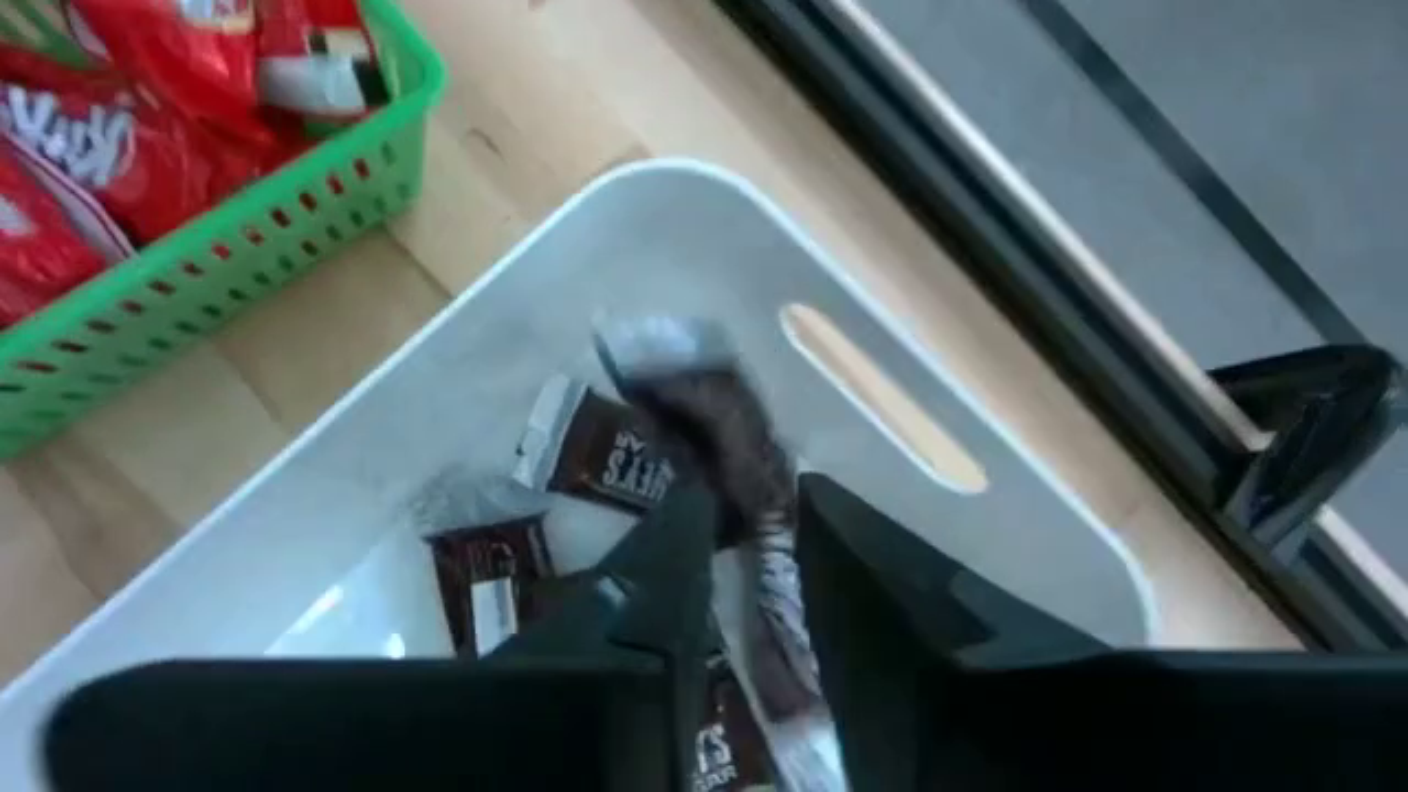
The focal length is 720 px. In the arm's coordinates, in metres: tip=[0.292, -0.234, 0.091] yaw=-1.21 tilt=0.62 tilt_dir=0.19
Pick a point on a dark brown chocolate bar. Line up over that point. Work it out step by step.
Dark brown chocolate bar: pixel (491, 557)
Where the gripper would land: (695, 542)
Gap right in the image ≈ -0.053 m
Gap up in the image ≈ -0.005 m
Image right, in the arm's axes = (cos(yaw), sin(yaw)) = (cos(-1.21), sin(-1.21)) = (0.353, -0.936)
Image up, in the arm's axes = (-sin(yaw), cos(yaw)) = (0.936, 0.353)
Move = gap right × image right + gap up × image up = -0.053 × (0.353, -0.936) + (-0.005) × (0.936, 0.353) = (-0.023, 0.048) m
New position = tip + move = (0.292, -0.234) + (-0.023, 0.048) = (0.269, -0.186) m
Length of the move = √((-0.023)² + 0.048²) = 0.053 m
Lined up to begin with (within 0.02 m)? 0.053 ≥ 0.02, so no
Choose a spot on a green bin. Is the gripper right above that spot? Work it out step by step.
Green bin: pixel (84, 348)
Where the gripper would land: (695, 542)
Gap right in the image ≈ -0.136 m
Gap up in the image ≈ 0.036 m
Image right, in the arm's axes = (cos(yaw), sin(yaw)) = (cos(-1.21), sin(-1.21)) = (0.353, -0.936)
Image up, in the arm's axes = (-sin(yaw), cos(yaw)) = (0.936, 0.353)
Move = gap right × image right + gap up × image up = -0.136 × (0.353, -0.936) + 0.036 × (0.936, 0.353) = (-0.014, 0.140) m
New position = tip + move = (0.292, -0.234) + (-0.014, 0.140) = (0.278, -0.094) m
Length of the move = √((-0.014)² + 0.140²) = 0.141 m
Lined up (within 0.02 m)? 0.141 ≥ 0.02, so no
